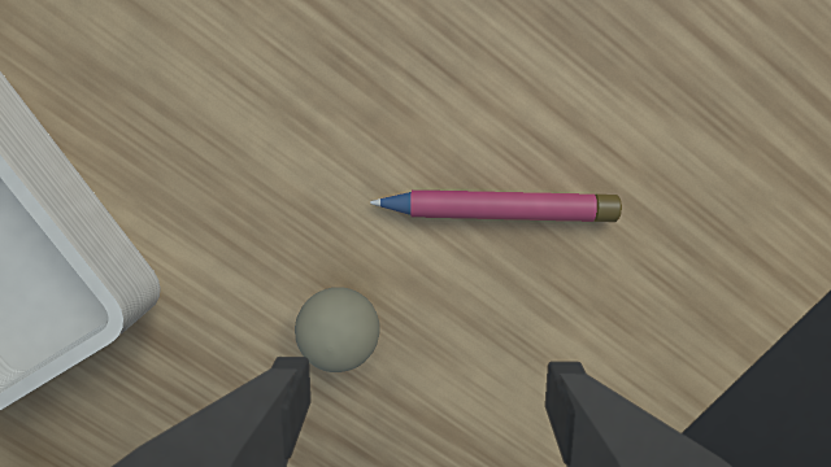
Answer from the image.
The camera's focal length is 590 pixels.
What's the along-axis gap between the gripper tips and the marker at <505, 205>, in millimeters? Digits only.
142
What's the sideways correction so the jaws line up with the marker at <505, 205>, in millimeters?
34 right
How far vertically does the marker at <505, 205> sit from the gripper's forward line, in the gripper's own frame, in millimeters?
9 up
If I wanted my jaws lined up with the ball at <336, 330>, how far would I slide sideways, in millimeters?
40 left
